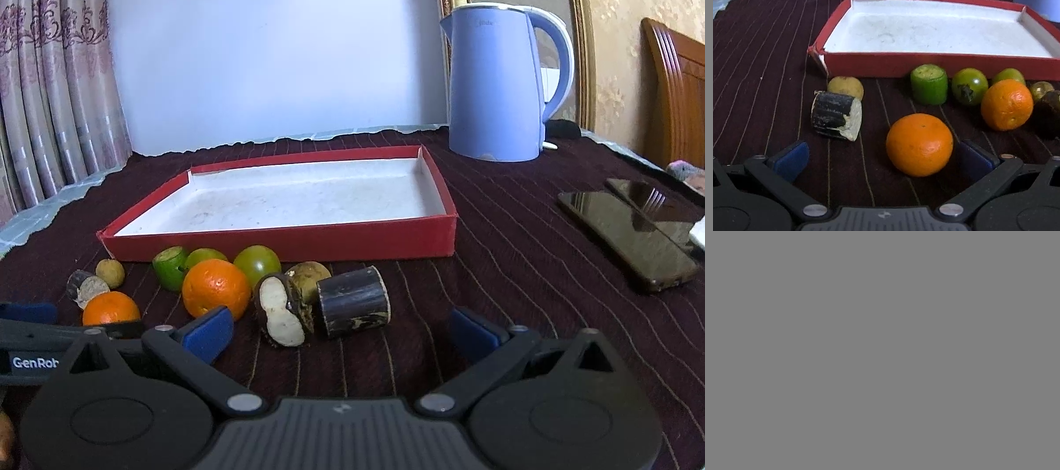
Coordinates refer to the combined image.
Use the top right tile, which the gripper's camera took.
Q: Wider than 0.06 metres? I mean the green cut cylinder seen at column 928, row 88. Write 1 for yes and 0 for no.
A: 0
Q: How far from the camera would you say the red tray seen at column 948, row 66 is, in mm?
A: 211 millimetres
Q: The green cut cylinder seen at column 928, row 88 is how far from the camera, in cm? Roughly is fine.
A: 19 centimetres
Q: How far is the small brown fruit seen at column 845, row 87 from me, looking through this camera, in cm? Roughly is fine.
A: 19 centimetres
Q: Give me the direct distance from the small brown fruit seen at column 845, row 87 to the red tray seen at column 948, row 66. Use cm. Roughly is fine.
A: 10 centimetres
